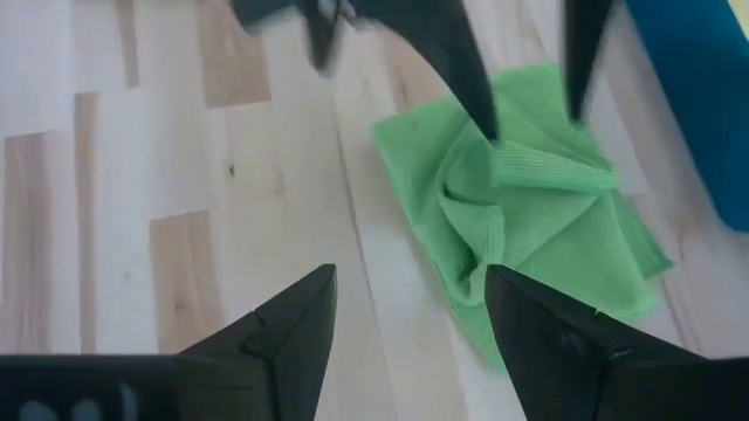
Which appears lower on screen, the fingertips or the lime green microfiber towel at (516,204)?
the fingertips

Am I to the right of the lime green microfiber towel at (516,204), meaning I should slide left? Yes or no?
no

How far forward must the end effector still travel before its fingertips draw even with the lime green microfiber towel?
138 mm

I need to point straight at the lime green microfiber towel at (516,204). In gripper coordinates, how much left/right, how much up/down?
right 80 mm; down 26 mm

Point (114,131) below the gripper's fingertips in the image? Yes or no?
no

